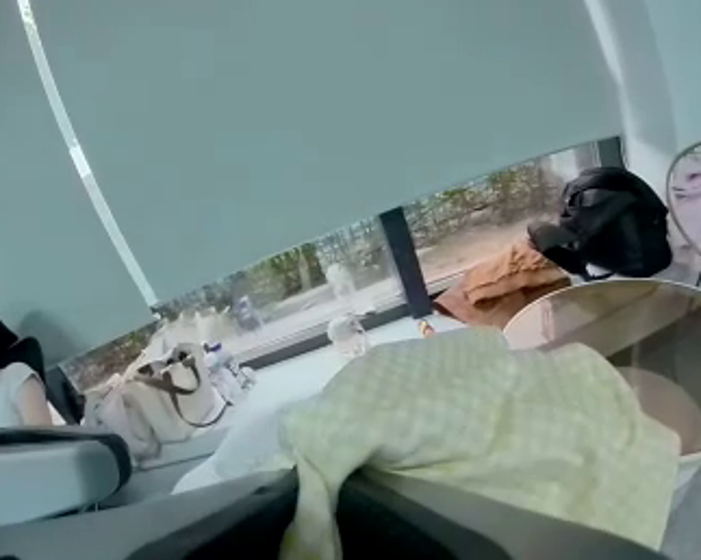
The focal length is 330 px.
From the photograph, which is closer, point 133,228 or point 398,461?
point 398,461

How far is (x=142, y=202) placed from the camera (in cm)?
90.6

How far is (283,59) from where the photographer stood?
0.829 m

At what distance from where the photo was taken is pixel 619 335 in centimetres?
89.7

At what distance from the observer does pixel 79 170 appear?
0.848m

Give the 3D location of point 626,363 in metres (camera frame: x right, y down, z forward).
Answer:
(0.859, 0.240, 0.838)

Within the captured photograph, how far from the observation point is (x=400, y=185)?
0.962 meters

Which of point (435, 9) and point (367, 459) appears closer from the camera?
point (367, 459)

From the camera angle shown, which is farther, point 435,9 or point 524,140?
point 524,140

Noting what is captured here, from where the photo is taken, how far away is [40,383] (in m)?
0.727

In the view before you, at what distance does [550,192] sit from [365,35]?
960 mm

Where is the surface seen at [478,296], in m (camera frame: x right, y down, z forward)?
(0.394, 0.046, 0.978)

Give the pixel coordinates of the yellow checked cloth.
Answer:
(493, 420)

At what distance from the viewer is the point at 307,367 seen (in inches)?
43.52

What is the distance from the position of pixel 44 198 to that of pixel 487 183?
1.644 meters

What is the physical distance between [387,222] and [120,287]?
93.2cm

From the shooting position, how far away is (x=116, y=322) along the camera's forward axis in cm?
100.9

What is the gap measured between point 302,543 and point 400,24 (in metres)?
1.116
